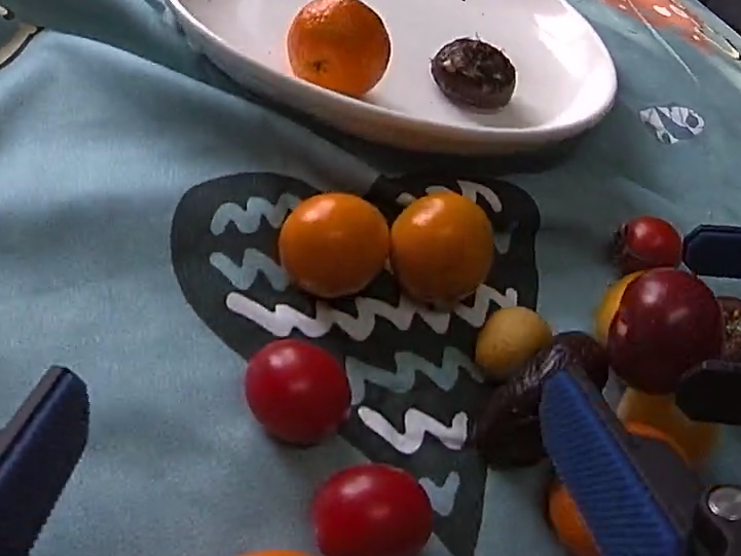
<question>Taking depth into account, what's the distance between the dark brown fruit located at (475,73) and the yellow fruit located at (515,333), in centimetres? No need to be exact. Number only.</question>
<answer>14</answer>
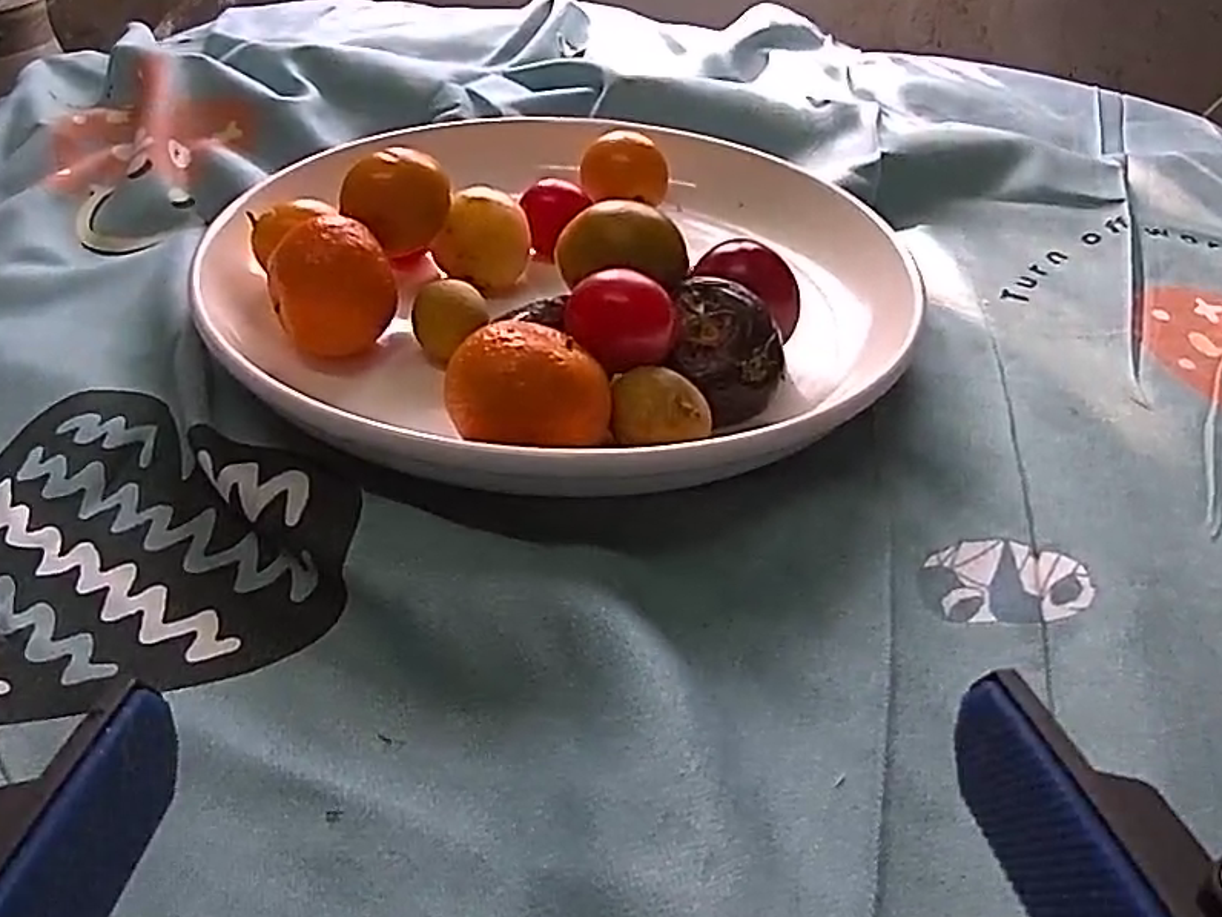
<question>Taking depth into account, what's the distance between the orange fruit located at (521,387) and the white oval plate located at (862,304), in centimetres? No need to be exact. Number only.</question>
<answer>15</answer>
